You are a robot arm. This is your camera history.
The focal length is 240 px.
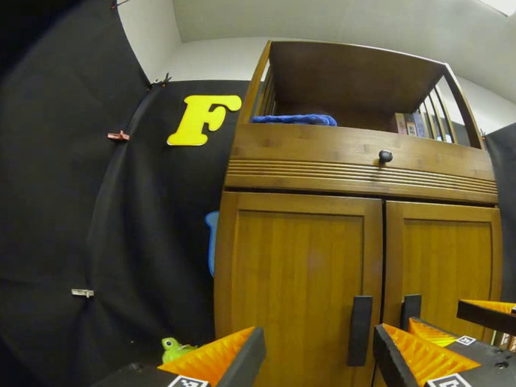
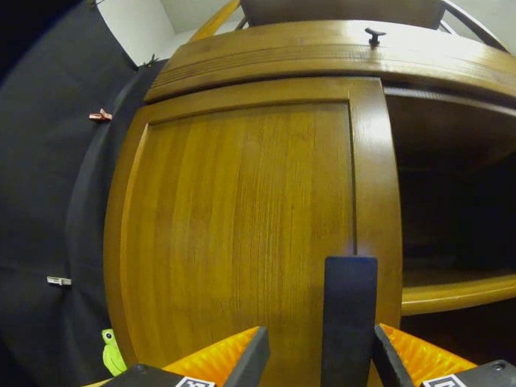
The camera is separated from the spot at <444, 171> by 40.8 centimeters.
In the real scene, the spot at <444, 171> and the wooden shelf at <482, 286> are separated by 38.0 centimeters, point to point.
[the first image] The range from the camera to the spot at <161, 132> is 96.6 centimeters.
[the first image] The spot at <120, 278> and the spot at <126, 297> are 8.4 centimeters apart.
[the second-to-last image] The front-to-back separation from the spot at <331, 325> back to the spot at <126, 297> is 43.2 centimeters.
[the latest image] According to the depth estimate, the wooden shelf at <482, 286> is 12.9 centimeters from the camera.
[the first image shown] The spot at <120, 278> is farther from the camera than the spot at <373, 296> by 45.2 centimeters.
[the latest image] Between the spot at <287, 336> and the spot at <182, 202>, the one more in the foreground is the spot at <287, 336>.
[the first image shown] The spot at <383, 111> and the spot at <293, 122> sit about 55.9 centimeters from each other.
